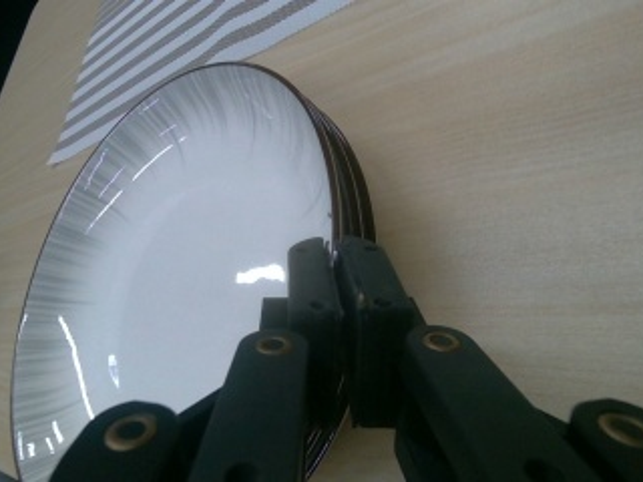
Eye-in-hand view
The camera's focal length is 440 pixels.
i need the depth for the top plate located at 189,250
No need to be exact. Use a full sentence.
Along the camera's viewing axis, the top plate located at 189,250 is 215 millimetres out.
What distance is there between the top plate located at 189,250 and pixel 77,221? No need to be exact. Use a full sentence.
distance from the top plate located at 189,250 to pixel 77,221 is roughly 68 millimetres
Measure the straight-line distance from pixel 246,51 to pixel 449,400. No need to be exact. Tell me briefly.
Between pixel 246,51 and pixel 449,400, the distance is 252 millimetres.
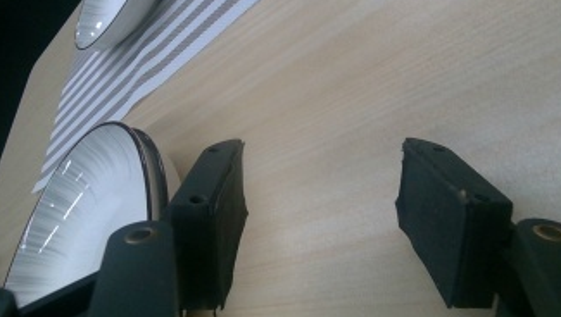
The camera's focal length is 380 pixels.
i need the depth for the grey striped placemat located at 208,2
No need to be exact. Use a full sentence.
Along the camera's viewing axis, the grey striped placemat located at 208,2 is 274 millimetres out.
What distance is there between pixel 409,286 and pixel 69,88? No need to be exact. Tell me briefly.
distance from pixel 409,286 to pixel 69,88 is roughly 494 millimetres
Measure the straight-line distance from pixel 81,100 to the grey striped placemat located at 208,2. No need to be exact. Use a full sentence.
Between pixel 81,100 and the grey striped placemat located at 208,2, the distance is 235 millimetres.
